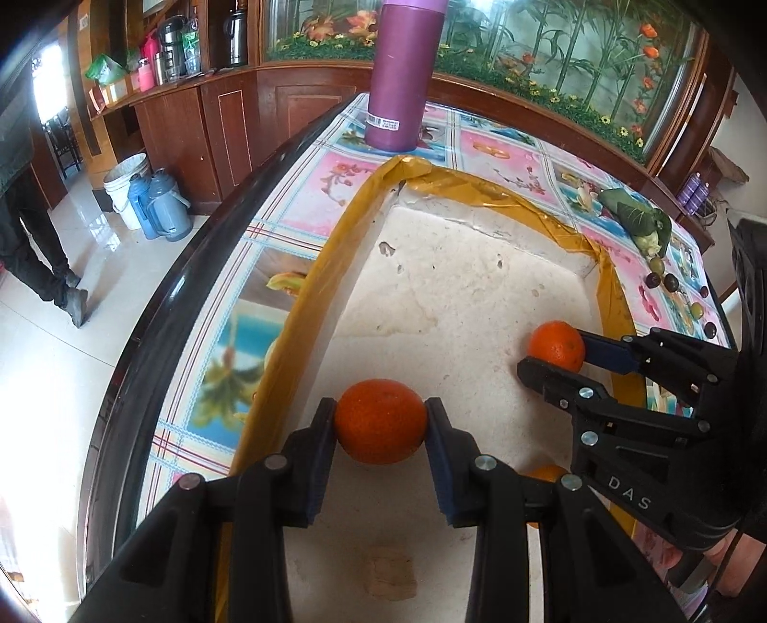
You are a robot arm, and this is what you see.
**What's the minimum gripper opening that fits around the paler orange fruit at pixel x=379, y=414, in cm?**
about 3.4 cm

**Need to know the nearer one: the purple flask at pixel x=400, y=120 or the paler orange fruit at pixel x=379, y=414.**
the paler orange fruit

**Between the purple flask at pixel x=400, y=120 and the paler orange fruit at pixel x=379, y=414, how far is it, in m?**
about 0.296 m

